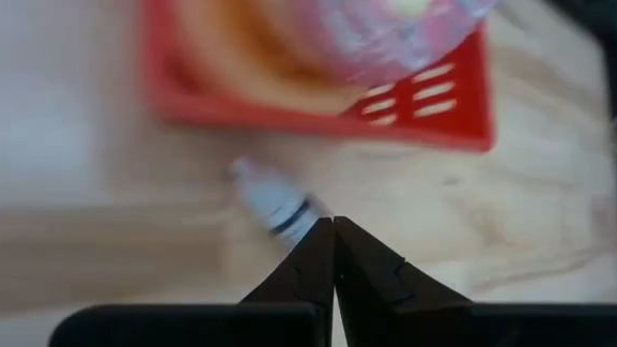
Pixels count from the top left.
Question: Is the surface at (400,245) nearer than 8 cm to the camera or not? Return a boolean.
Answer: false

